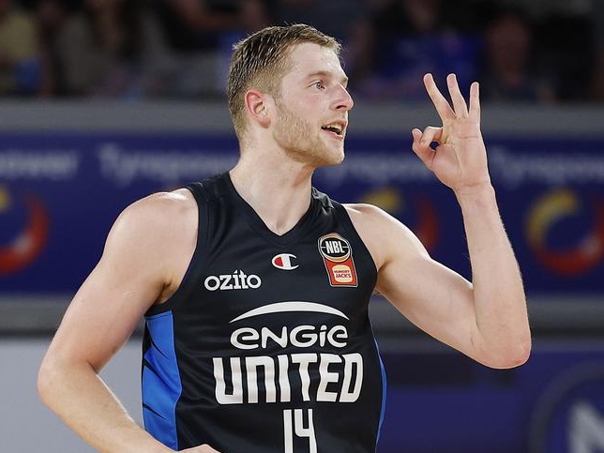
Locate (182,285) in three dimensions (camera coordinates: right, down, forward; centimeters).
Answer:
(-35, 17, 671)

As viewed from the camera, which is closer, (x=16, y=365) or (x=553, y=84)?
(x=16, y=365)

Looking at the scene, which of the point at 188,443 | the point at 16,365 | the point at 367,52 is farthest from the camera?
the point at 367,52

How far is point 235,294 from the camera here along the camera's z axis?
6.77 m

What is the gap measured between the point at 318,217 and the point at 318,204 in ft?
0.33

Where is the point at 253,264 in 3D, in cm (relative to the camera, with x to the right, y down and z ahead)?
(-15, 12, 689)

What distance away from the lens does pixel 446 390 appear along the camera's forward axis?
13.2 meters

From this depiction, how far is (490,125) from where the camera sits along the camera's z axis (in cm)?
1410

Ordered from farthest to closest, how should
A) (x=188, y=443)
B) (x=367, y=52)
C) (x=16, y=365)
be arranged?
(x=367, y=52) → (x=16, y=365) → (x=188, y=443)

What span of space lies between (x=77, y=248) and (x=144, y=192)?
521 mm

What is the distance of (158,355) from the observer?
685cm

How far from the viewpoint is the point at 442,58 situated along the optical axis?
15.2 meters

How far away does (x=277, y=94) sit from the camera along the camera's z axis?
7.20m

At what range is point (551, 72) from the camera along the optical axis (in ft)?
52.2

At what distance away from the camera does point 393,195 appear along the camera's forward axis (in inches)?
549

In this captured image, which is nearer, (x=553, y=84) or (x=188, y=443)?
(x=188, y=443)

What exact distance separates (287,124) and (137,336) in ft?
19.8

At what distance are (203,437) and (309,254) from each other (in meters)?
0.71

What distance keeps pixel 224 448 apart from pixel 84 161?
698cm

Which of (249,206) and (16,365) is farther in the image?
(16,365)

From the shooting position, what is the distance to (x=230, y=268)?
6.83 metres

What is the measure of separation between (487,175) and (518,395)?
645 centimetres

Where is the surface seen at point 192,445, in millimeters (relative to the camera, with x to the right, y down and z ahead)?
(-319, 639, 6680)
